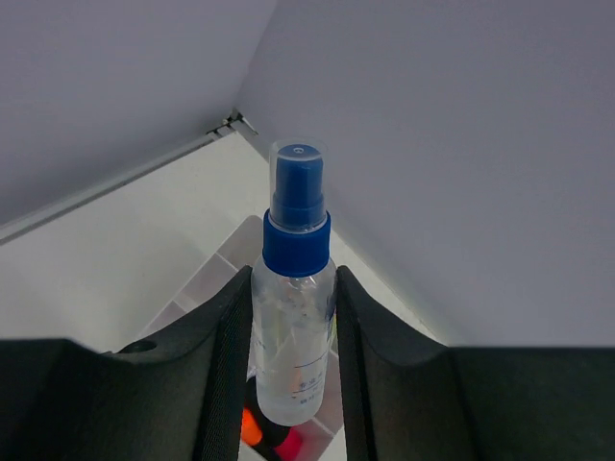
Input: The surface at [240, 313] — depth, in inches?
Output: approximately 4.5 in
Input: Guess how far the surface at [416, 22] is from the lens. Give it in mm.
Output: approximately 395 mm
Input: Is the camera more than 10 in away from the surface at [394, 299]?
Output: yep
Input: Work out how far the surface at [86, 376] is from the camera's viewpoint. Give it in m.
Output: approximately 0.038 m
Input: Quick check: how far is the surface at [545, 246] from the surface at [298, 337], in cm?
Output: approximately 41.3 cm
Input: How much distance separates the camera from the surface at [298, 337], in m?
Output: approximately 0.134 m
